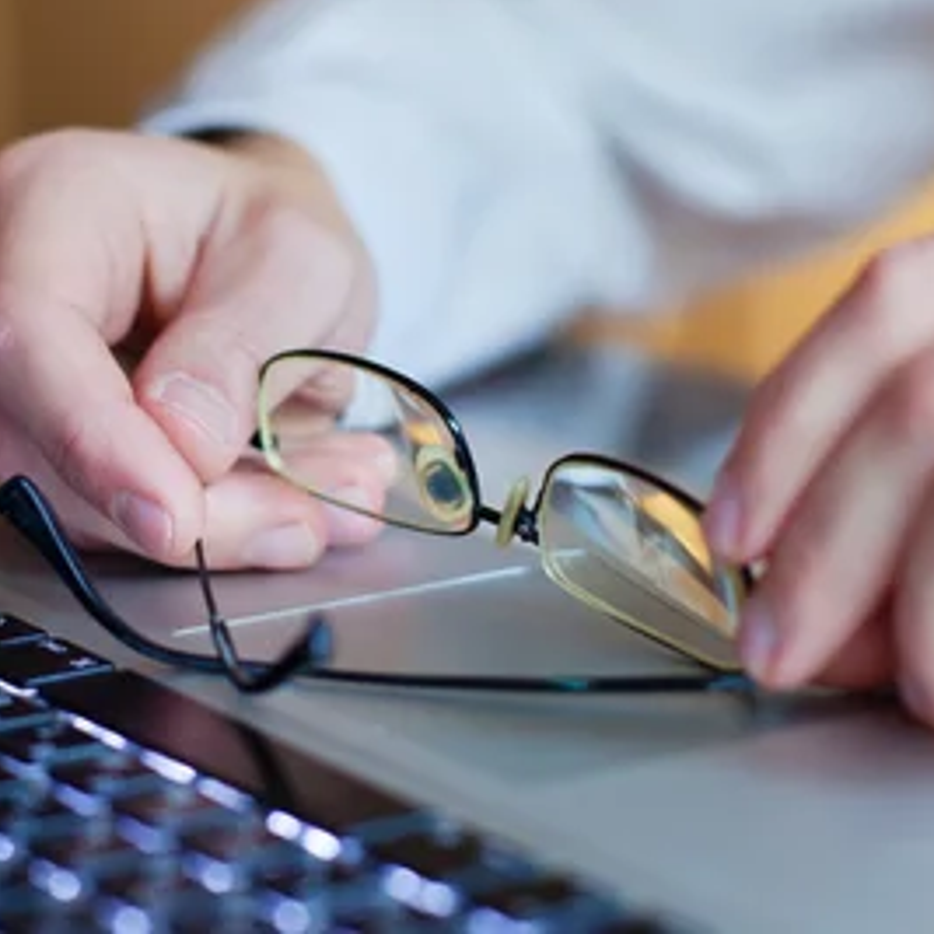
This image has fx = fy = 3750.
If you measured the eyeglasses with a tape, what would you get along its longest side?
Around 13 cm, longest side.
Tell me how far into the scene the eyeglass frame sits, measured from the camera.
Close to 64 cm.
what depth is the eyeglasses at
Its depth is about 72 cm.
